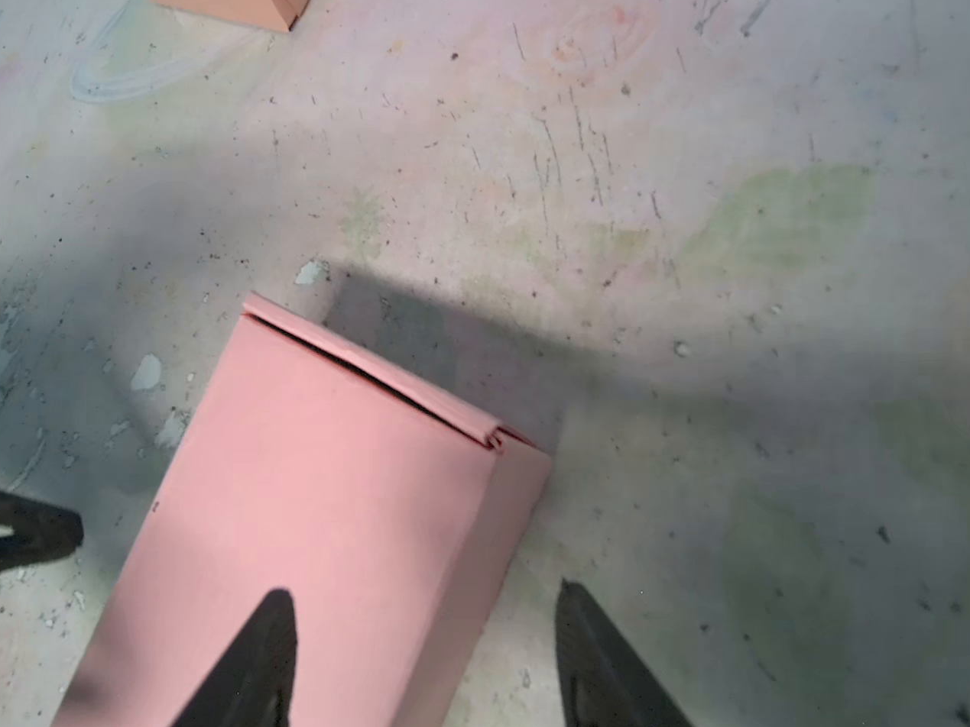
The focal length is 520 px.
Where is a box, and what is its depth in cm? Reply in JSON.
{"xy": [345, 489], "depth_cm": 14.1}
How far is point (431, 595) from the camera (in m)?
0.124
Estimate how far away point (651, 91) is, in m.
0.177
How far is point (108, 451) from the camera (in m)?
0.253
